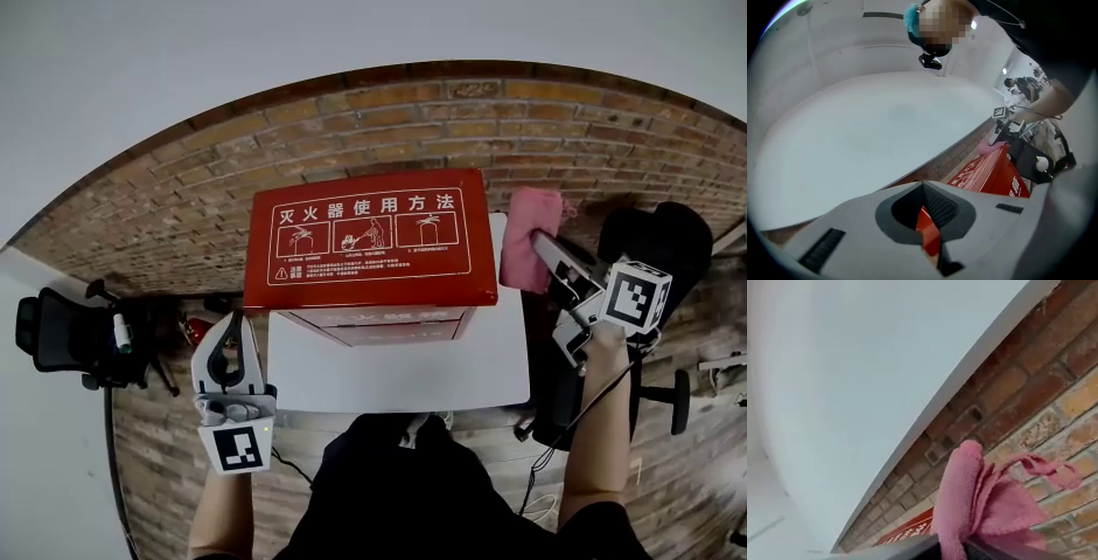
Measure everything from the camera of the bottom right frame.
**Question:** In terms of distance from the camera, does the spot at pixel (862,371) exceed the pink cloth @ (960,550)?
A. No
B. Yes
**Answer:** B

**Question:** The spot at pixel (864,466) — depth?
A. 21.3 inches
B. 38.3 inches
C. 124.5 inches
D. 69.1 inches
**Answer:** A

**Question:** Could you estimate how far the spot at pixel (1060,450) is from the camera?
A. 12.5 inches
B. 22.3 inches
**Answer:** A

**Question:** Does the camera see the spot at pixel (1054,294) at a greater distance than the spot at pixel (992,386)?
A. No
B. Yes
**Answer:** A

**Question:** Is the spot at pixel (787,371) in front of the spot at pixel (857,469), as seen from the camera?
A. No
B. Yes
**Answer:** A

**Question:** Work out how far the spot at pixel (992,386) is from the pink cloth @ (960,550).
A. 2.7 inches
B. 8.1 inches
C. 4.7 inches
D. 14.1 inches
**Answer:** D

**Question:** Distance of the spot at pixel (1054,294) relative to the spot at pixel (864,466)?
A. 37.4 inches
B. 23.7 inches
**Answer:** B

**Question:** How far off is the spot at pixel (787,371) from the spot at pixel (1060,450)?
A. 41.3 inches
B. 20.9 inches
**Answer:** A

